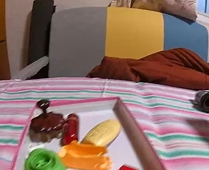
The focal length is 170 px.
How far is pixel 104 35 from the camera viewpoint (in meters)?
1.067

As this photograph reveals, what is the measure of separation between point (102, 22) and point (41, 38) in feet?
1.499

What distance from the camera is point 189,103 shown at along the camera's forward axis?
1.460 feet

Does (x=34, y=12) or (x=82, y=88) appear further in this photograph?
(x=34, y=12)

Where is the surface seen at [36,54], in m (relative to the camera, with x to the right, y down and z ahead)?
(-0.505, -0.259, 1.173)

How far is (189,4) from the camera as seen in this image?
0.971 metres

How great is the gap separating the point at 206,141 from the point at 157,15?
1021 millimetres

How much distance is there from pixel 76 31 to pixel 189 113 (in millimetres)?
910

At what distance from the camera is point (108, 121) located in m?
0.273

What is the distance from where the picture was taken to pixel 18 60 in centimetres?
138.4

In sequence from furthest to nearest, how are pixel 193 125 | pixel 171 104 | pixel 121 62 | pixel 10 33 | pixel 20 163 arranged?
pixel 10 33 → pixel 121 62 → pixel 171 104 → pixel 193 125 → pixel 20 163

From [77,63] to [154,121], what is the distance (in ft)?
2.724

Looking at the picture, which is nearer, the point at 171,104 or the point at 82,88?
the point at 171,104

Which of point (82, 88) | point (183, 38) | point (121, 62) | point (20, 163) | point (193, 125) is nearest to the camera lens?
point (20, 163)

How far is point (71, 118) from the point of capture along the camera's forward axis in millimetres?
284

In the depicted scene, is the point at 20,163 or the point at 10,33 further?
the point at 10,33

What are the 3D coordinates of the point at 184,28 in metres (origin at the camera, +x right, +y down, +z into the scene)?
(0.555, -0.449, 1.063)

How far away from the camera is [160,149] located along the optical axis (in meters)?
0.254

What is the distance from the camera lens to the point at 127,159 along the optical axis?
22.1 centimetres

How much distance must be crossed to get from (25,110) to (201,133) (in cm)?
41.2

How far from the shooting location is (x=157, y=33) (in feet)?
3.474

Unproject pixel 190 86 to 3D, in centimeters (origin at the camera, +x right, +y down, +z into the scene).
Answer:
(31.6, -1.0, 55.9)

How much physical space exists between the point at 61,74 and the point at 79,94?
0.707 metres
